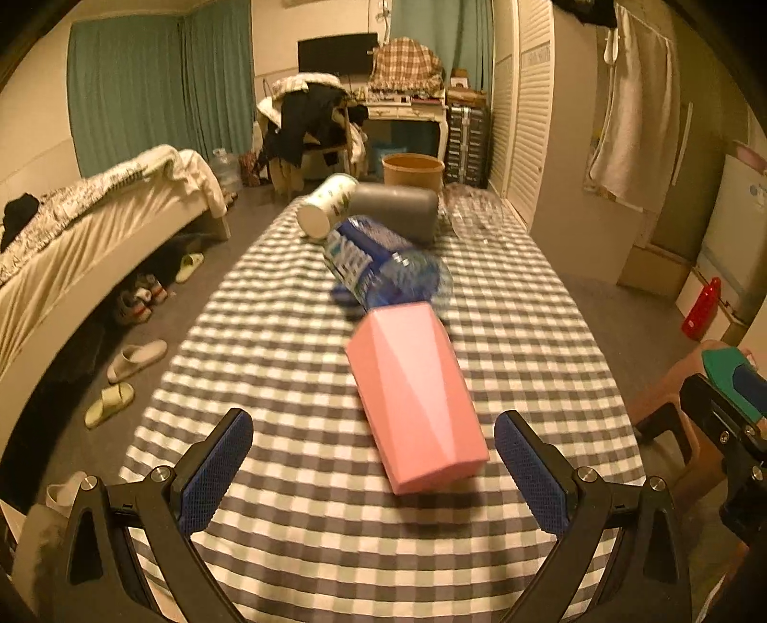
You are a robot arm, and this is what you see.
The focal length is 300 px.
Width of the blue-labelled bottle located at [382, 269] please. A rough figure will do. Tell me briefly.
It measures about 6 cm.

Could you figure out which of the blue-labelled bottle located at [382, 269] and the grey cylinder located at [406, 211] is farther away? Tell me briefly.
My answer is the grey cylinder.

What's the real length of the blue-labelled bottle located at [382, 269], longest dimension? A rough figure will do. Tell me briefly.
Approximately 12 cm.

